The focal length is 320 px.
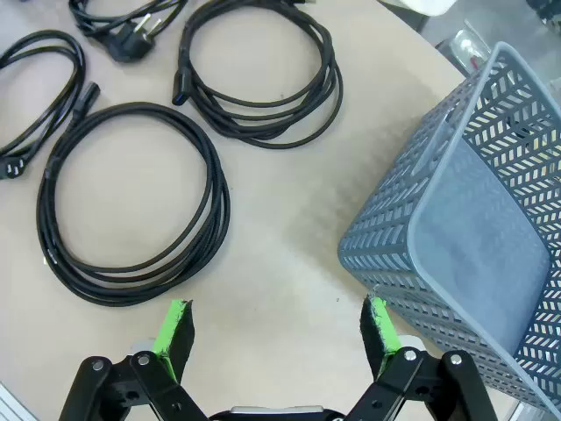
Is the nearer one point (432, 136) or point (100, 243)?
point (432, 136)

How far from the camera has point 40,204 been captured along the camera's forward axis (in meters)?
0.213

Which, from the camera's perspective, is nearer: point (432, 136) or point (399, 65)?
point (432, 136)

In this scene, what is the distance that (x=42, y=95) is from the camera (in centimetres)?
23.2

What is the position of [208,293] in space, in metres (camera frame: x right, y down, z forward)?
(-0.056, 0.059, 0.242)

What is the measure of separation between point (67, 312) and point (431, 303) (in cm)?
27.1

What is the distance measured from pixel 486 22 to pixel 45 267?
1.754 metres

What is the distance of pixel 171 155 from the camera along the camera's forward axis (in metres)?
0.250

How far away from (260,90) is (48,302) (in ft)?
0.876

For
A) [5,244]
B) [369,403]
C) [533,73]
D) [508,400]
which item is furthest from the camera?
[508,400]

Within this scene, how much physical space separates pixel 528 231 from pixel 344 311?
0.274m

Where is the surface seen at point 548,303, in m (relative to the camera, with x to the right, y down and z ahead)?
(0.341, 0.107, 0.286)

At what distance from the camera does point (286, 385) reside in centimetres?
24.3

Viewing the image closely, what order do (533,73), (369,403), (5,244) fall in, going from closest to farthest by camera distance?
1. (369,403)
2. (533,73)
3. (5,244)

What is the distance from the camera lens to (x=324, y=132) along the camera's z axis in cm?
27.9

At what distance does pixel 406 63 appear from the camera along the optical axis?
12.25 inches

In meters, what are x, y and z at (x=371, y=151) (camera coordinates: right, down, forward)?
(0.086, -0.063, 0.285)

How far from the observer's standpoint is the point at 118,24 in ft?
0.738

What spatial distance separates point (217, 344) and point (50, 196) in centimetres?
18.7

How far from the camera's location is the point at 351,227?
26.2 centimetres

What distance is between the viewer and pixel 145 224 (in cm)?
23.9

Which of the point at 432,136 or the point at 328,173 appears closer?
the point at 432,136

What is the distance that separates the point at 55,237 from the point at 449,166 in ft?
1.237
